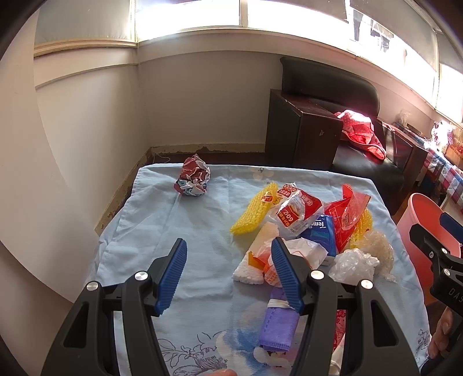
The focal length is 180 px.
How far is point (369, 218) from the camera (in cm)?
20.3
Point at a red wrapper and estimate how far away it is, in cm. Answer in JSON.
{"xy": [192, 182], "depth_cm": 28.2}
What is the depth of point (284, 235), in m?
0.207
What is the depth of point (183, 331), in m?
0.140
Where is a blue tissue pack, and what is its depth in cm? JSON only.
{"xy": [320, 232], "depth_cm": 20.9}
